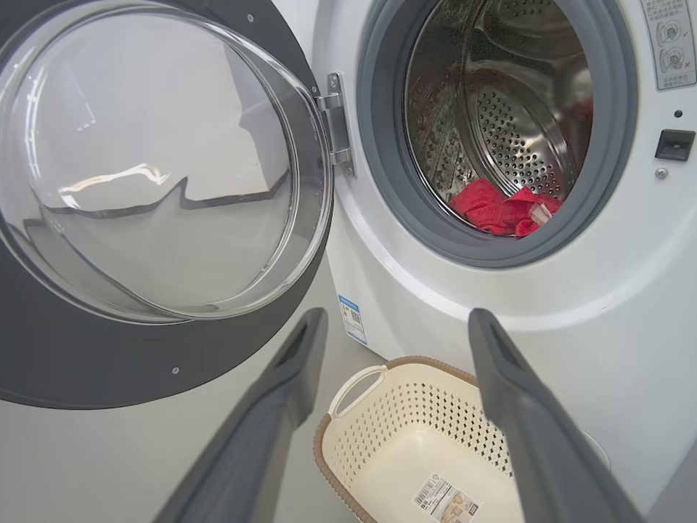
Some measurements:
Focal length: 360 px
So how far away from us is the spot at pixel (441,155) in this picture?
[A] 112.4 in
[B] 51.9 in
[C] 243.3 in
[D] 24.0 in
D
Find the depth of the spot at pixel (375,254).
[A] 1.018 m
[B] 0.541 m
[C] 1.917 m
B
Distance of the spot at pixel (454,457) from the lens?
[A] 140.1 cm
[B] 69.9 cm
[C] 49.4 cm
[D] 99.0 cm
C
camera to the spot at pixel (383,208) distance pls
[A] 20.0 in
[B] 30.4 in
A
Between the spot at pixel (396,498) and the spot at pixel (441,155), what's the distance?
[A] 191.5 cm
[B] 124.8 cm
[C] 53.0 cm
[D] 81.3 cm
C
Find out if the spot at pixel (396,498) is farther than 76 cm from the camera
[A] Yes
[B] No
B
